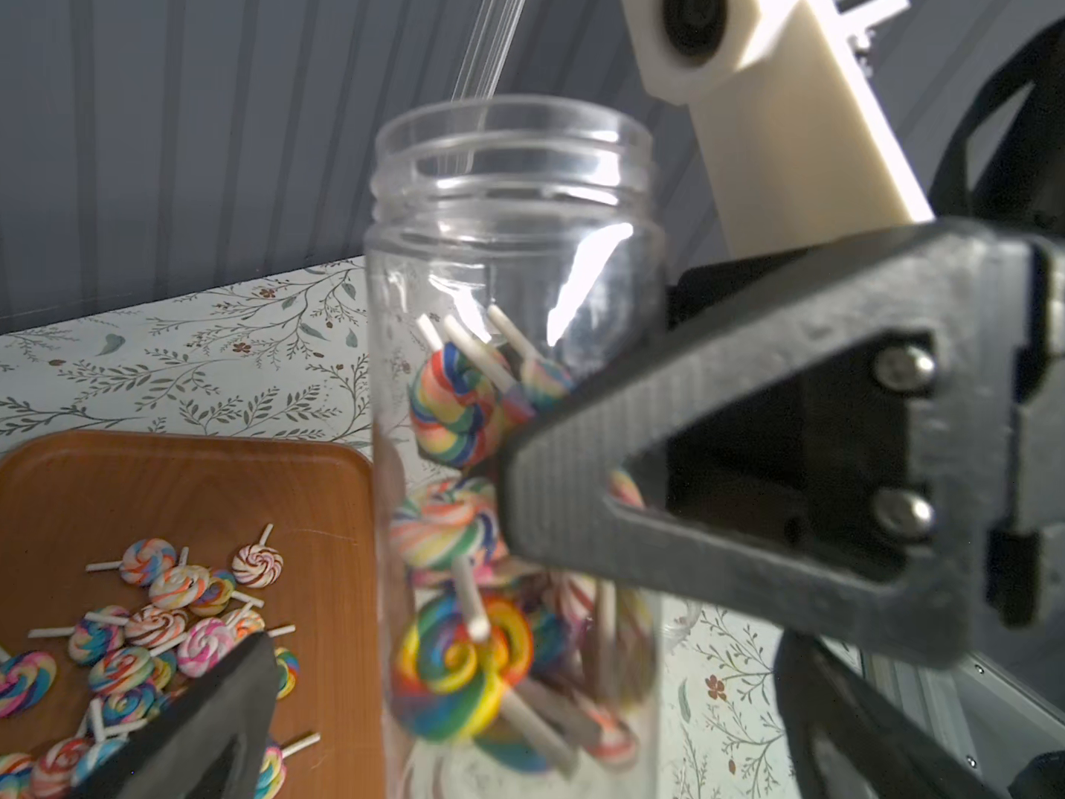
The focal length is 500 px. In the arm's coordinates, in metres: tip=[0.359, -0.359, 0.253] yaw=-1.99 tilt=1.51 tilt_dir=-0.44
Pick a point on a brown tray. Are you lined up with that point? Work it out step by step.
Brown tray: pixel (88, 492)
Going straight down, the gripper lands at: (522, 651)
Offset right in the image ≈ -0.197 m
Offset up in the image ≈ 0.171 m
Image right, in the arm's axes = (cos(yaw), sin(yaw)) = (cos(-1.99), sin(-1.99)) = (-0.407, -0.913)
Image up, in the arm's axes = (-sin(yaw), cos(yaw)) = (0.913, -0.407)
Move = offset right × image right + offset up × image up = -0.197 × (-0.407, -0.913) + 0.171 × (0.913, -0.407) = (0.236, 0.110) m
Target = tip + move = (0.359, -0.359) + (0.236, 0.110) = (0.595, -0.249) m
Distance to move = √(0.236² + 0.110²) = 0.260 m
Lined up (within 0.02 m)? 0.260 ≥ 0.02, so no
